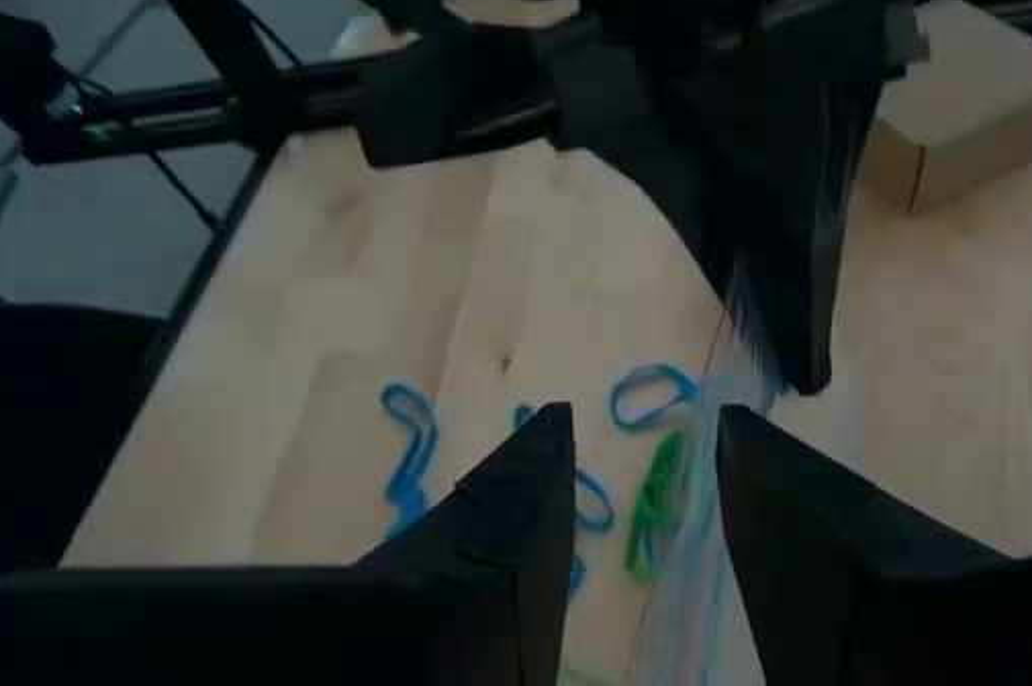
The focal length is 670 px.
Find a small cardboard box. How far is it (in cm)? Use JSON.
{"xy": [971, 121], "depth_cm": 34.5}
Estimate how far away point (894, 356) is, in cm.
33.3
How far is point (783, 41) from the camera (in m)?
0.116
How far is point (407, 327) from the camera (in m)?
0.415
